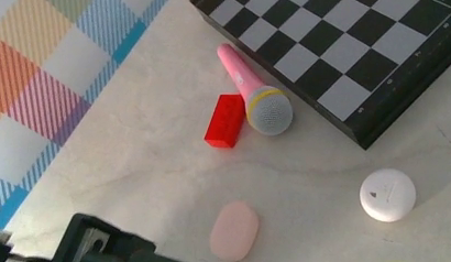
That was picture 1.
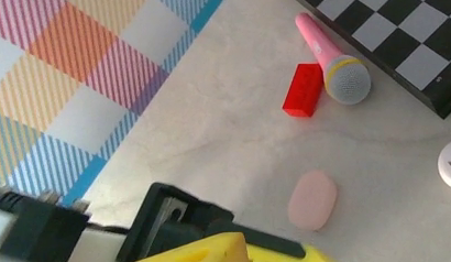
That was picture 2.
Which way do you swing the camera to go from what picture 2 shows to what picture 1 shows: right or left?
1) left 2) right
2
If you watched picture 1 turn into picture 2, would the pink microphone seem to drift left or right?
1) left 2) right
2
